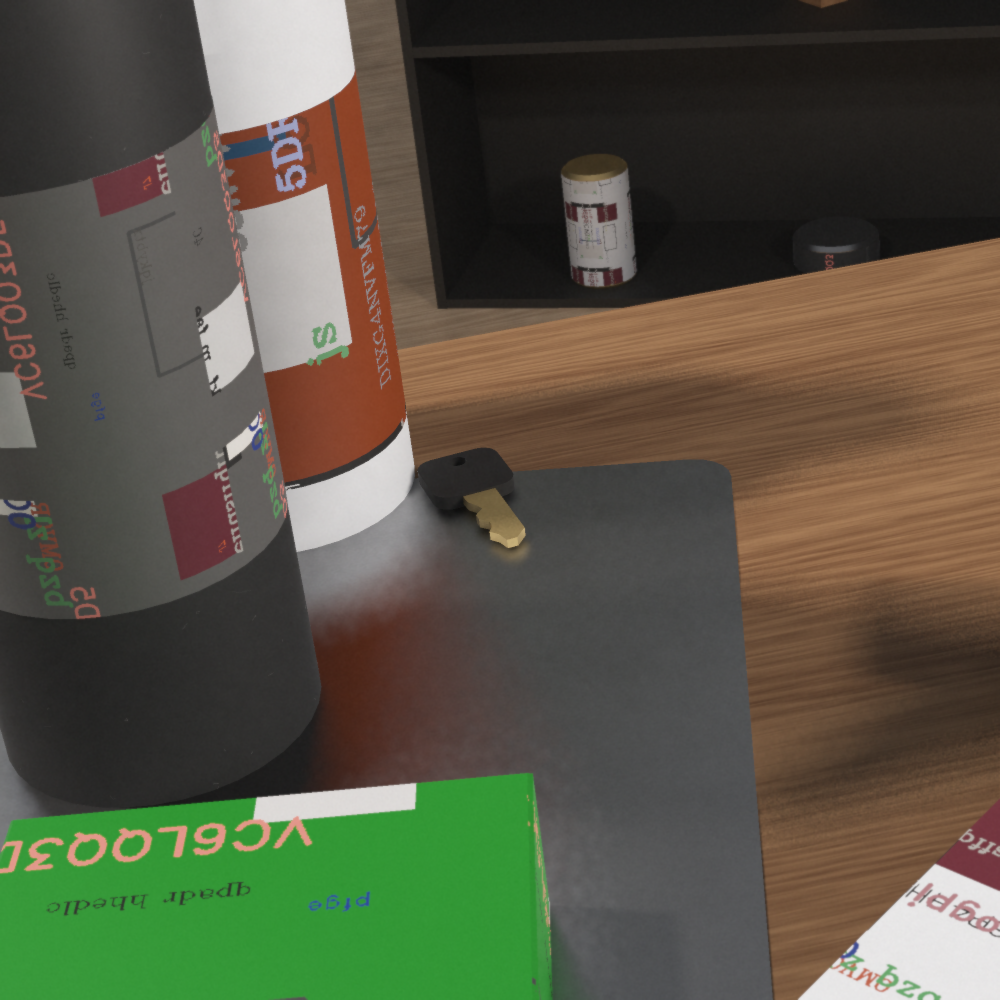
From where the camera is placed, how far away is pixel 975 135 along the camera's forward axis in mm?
2105

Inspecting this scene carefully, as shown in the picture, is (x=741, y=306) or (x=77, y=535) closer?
(x=77, y=535)

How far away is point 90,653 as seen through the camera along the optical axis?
1.153ft

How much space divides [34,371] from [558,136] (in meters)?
1.924

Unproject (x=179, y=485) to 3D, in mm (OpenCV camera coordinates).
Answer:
(-53, -2, 342)

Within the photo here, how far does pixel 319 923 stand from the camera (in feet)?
0.964

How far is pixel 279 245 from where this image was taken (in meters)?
0.407

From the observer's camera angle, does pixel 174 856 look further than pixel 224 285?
No

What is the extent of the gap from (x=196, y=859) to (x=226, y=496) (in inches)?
2.66

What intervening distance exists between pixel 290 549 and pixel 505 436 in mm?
111

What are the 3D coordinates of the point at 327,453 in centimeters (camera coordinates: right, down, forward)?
(-3.6, -1.0, 43.1)

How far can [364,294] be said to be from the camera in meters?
0.426

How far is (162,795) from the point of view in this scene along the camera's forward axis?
367 millimetres

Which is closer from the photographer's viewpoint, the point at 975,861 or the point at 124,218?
the point at 975,861

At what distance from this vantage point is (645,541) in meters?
0.427

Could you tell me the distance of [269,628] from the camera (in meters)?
0.367

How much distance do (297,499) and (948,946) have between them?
0.203 m

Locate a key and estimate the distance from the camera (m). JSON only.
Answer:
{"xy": [475, 490], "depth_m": 0.447}
